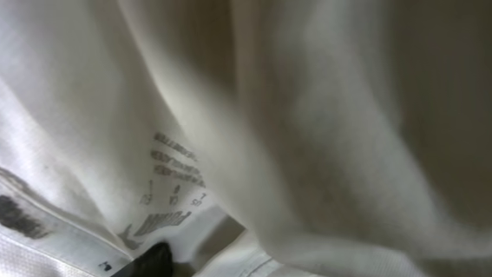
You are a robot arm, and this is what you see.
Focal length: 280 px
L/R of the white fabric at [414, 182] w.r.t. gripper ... Right.
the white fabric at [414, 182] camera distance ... 69mm.
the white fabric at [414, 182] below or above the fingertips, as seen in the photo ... Above.
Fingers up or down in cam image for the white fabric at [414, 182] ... Up.
